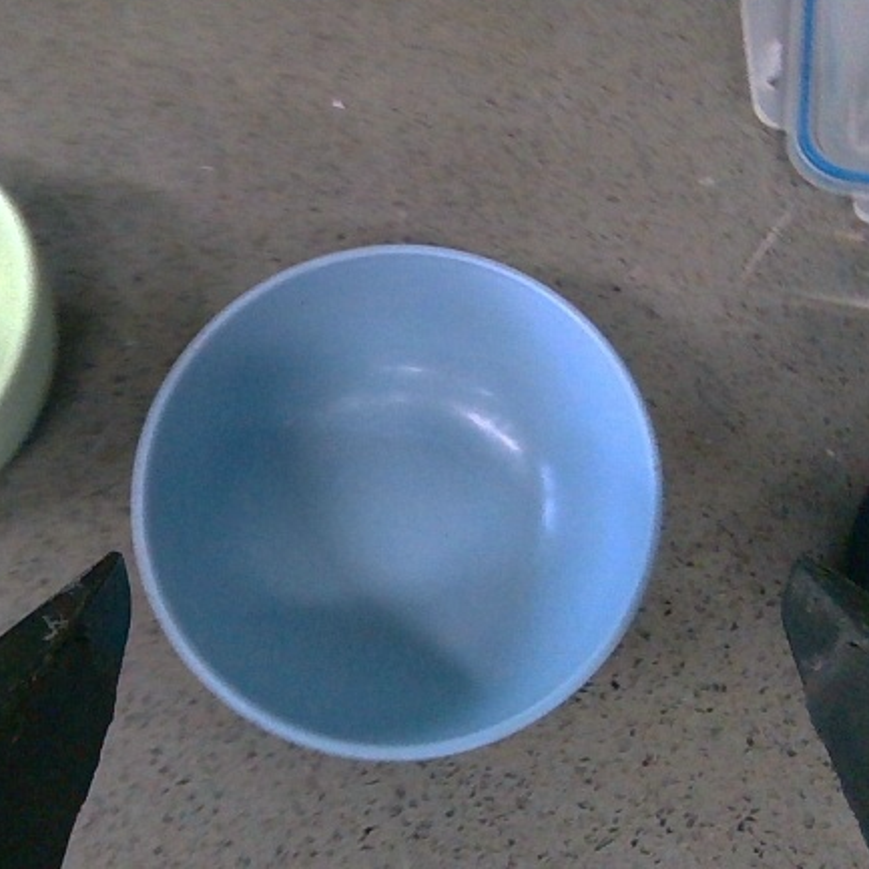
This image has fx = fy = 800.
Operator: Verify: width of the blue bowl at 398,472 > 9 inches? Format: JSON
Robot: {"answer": false}
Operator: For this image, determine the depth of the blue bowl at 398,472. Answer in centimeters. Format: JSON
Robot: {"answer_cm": 25.7}
